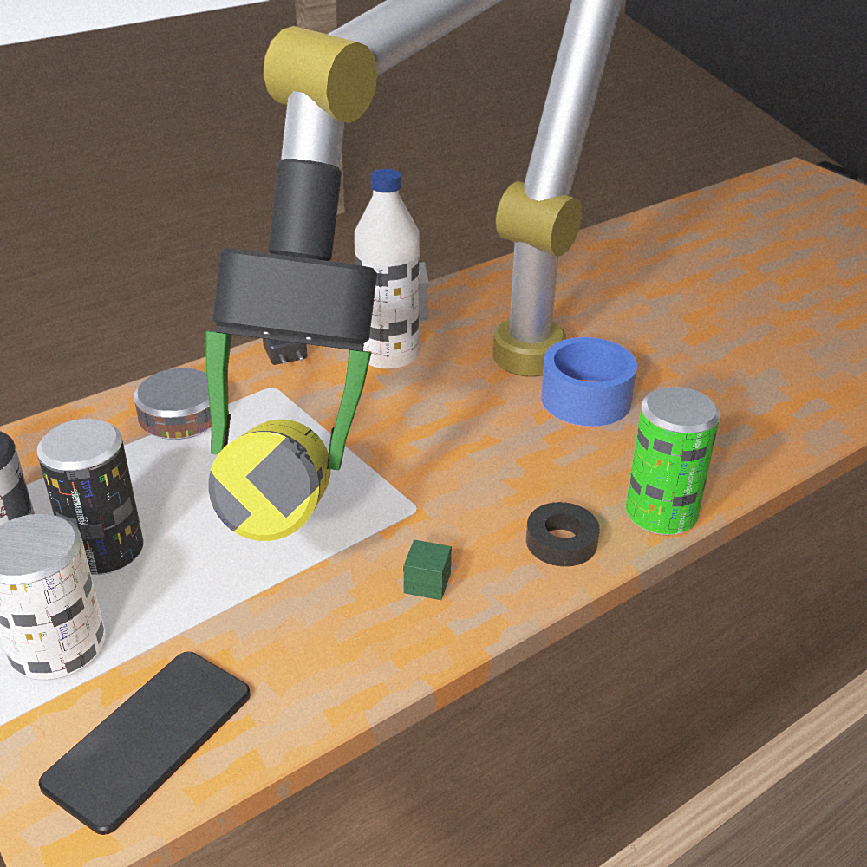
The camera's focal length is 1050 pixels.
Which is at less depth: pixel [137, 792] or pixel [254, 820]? Pixel [137, 792]
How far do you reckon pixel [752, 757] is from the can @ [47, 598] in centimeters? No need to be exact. 49 centimetres
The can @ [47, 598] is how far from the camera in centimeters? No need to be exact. 75 centimetres
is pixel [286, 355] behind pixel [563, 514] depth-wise Yep
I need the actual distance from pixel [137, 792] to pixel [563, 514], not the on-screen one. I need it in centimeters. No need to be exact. 42 centimetres
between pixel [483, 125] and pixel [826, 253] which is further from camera Pixel [483, 125]
